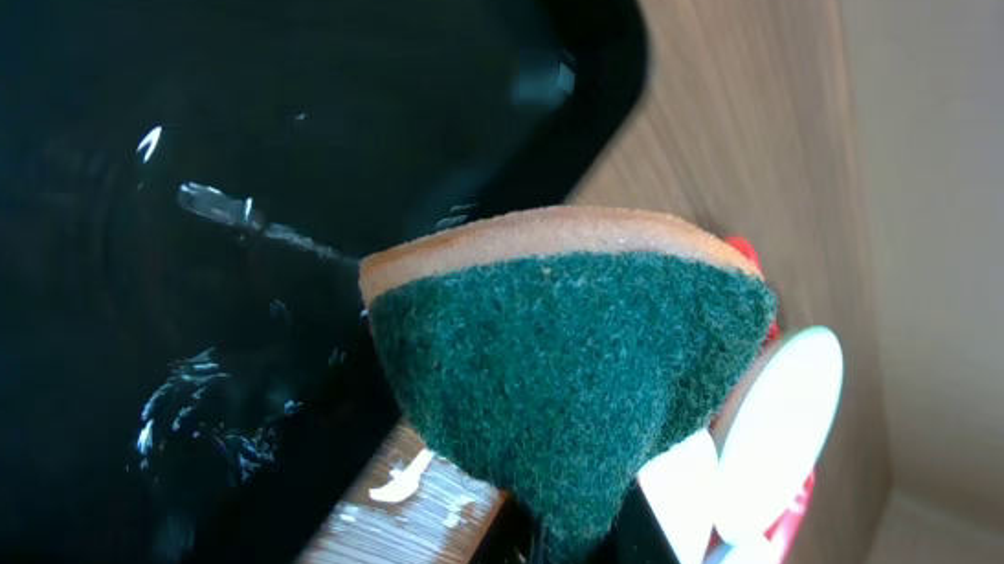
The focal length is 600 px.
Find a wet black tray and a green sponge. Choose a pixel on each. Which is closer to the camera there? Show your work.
Wet black tray: at (270, 112), depth ≈ 17.0 cm
Green sponge: at (568, 359), depth ≈ 7.5 cm
Compare the depths: 7.5 < 17.0
Answer: green sponge
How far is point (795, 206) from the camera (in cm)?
46.5
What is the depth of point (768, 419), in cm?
48.6
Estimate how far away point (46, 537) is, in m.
0.152
